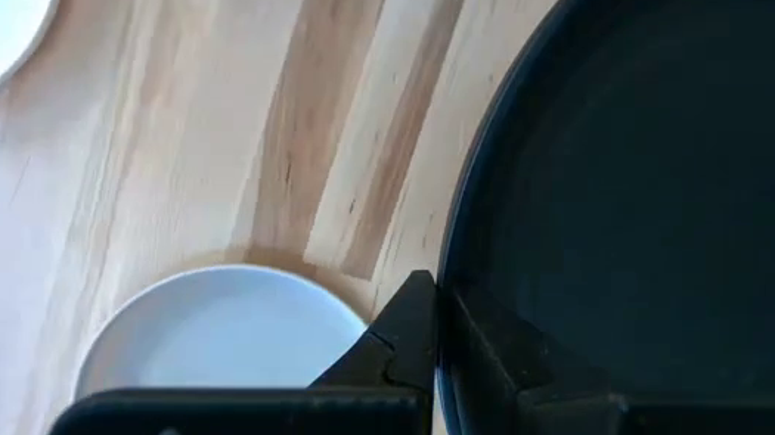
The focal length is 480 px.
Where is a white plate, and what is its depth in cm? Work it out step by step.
Pixel: (232, 326)
Edges: (99, 334), (362, 321)
Span in the image = √((362 − 99)² + (334 − 321)²) = 263 px
Actual span ≈ 14.8 cm
Depth = focal length × actual span / span in the image = 480 × 14.8 / 263 = 27.0 cm
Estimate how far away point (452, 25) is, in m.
0.285
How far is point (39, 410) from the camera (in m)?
0.287
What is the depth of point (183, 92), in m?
0.271
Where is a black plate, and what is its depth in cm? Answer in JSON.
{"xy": [659, 229], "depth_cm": 13.0}
